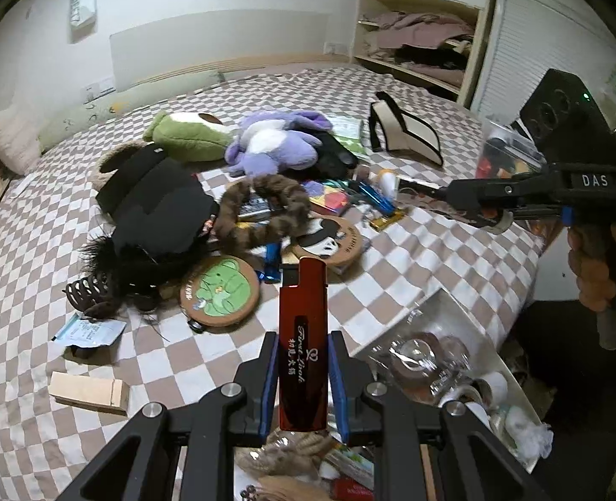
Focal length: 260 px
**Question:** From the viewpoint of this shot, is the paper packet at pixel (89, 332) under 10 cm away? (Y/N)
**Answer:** N.

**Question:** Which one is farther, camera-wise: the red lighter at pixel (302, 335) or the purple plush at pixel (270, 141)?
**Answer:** purple plush

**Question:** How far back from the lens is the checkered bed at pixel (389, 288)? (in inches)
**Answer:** 13.0

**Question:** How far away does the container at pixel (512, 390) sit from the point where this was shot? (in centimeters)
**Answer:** 19.9

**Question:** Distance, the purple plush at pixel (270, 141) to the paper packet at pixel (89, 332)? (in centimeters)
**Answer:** 42.5

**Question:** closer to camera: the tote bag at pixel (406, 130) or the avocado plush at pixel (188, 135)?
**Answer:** avocado plush

